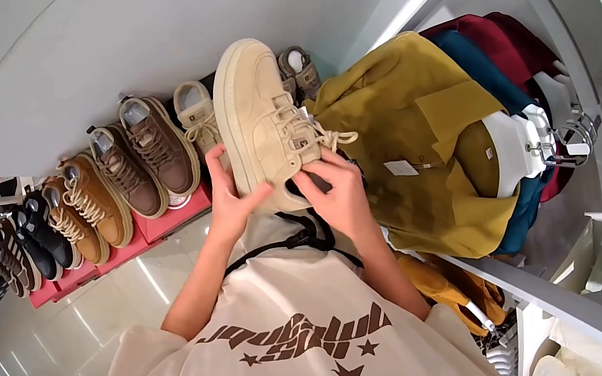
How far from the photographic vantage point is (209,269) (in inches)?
16.07

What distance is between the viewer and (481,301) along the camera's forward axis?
2.669 ft

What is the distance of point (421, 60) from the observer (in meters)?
0.333

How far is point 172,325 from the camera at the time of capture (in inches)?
15.03

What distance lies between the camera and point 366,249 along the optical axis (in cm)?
40.3

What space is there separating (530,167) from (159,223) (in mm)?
753

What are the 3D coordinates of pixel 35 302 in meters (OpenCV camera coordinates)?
(-0.927, 0.378, 0.560)

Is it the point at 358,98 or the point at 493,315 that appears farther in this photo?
the point at 493,315

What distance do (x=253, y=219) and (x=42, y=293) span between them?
80.1 cm

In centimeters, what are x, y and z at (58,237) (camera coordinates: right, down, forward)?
(-66.4, 12.0, 53.2)

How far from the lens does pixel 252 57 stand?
0.331m

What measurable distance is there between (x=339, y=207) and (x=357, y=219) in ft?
0.106

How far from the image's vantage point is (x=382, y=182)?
82.4cm

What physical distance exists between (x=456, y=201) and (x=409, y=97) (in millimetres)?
191

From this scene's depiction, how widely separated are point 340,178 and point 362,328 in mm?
192

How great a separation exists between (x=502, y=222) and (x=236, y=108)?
1.457 ft

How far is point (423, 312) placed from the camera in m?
0.413

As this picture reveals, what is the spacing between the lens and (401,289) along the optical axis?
418 mm

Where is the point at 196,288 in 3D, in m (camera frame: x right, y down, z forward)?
(-0.164, 0.158, 0.396)
